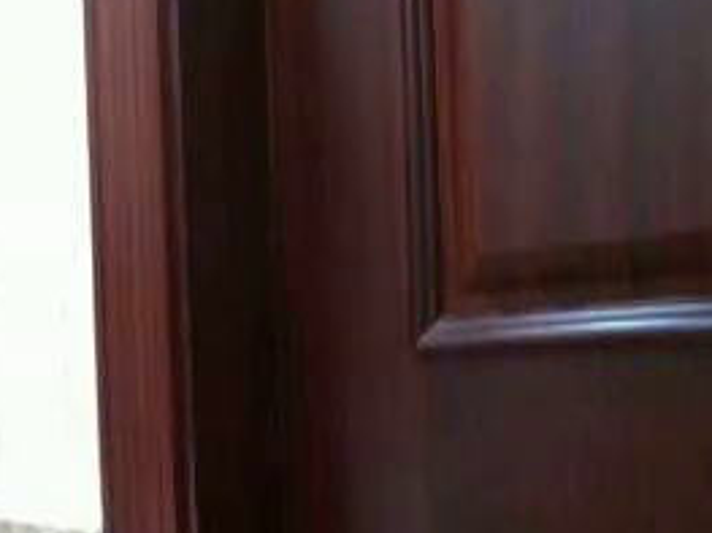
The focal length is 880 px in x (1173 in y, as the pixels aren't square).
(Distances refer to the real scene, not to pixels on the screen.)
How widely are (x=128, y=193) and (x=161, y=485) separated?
15.2 cm

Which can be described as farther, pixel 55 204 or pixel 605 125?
pixel 55 204

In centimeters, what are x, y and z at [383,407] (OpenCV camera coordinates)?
(1.9, 7.2, 60.6)

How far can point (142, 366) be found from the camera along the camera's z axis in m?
0.598

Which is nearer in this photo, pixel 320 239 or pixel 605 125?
pixel 605 125

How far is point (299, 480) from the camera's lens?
2.104 feet

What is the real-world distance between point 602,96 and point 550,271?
8.3 cm

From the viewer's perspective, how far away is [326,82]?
0.645m

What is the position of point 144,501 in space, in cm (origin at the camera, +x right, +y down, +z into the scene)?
(-14.4, 12.1, 59.5)

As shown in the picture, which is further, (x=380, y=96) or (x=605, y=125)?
(x=380, y=96)

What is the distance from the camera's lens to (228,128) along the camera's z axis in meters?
0.634

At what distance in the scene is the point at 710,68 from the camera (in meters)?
0.503

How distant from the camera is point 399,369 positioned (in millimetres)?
601

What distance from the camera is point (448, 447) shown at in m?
0.577

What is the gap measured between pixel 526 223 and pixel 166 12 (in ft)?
0.859

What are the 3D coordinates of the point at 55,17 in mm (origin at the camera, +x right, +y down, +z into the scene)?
(-218, -136, 642)

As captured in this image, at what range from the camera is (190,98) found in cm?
61.0

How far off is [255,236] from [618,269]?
257 mm

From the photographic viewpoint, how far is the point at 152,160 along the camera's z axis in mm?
597

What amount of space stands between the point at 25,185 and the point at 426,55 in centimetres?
30.3

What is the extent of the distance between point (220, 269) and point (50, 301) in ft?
0.420
